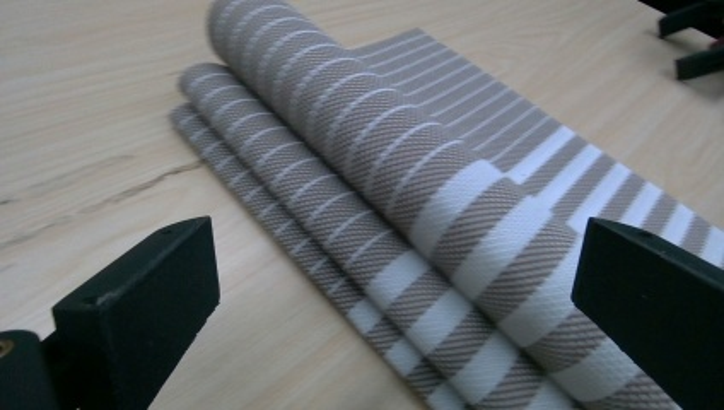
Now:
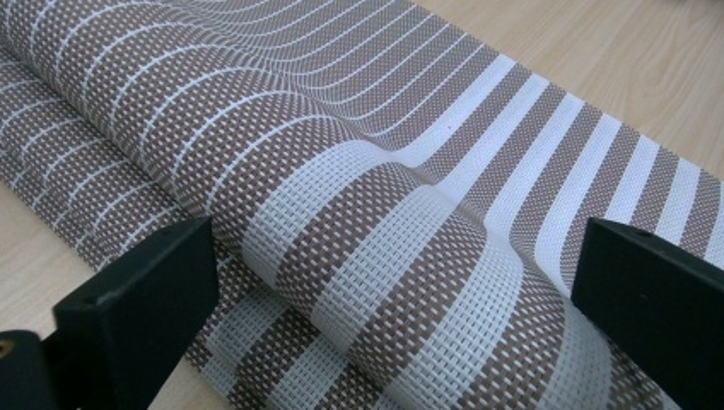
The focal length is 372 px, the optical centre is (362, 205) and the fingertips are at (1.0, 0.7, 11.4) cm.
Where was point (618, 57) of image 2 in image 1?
[660, 140]
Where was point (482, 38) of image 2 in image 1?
[548, 111]
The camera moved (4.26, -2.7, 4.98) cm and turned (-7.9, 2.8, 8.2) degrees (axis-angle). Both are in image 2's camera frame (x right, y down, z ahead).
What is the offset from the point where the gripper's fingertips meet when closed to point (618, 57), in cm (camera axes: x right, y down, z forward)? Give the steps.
Same point in image 1: (660, 140)
Lens distortion: small
With the camera's turn undone = (660, 140) rotated by (7.9, -2.8, -8.2) degrees = (627, 48)
Disparity in x = 627 − 618 = 9 px, too small to triangulate
Estimated depth ≈ 25.4 cm
Right of the camera ≈ 17.7 cm
Down from the camera ≈ -10.2 cm
Offset = (right, down, depth) − fingertips = (17.7, -10.2, 25.4) − (1.0, 0.7, 11.4) = (16.7, -10.9, 14.0) cm
If I closed now, would that point be between the fingertips? no
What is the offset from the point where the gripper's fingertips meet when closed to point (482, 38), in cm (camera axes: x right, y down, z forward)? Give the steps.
Same point in image 1: (548, 111)
Lens distortion: small
With the camera's turn undone = (548, 111) rotated by (7.9, -2.8, -8.2) degrees = (515, 32)
Disparity in x = 515 − 482 = 33 px
Pixels from centre = 515 − 362 = 153 px
Depth = (focal length × move right − pixels from centre × move ahead) ÷ disparity = (372 × 4.26 − 153 × 4.98) ÷ 33 = (1584.72 − 761.94) ÷ 33 = 822.78 ÷ 33 = 24.9 cm
Right of the camera = (x − centre x) × depth ÷ focal length = (482 − 362) × 24.9 ÷ 372 = 8.0 cm
Down from the camera = (y − centre y) × depth ÷ focal length = (38 − 205) × 24.9 ÷ 372 = -11.2 cm
Offset = (right, down, depth) − fingertips = (8.0, -11.2, 24.9) − (1.0, 0.7, 11.4) = (7.0, -11.9, 13.5) cm
If I closed now, would that point be between the fingertips? no
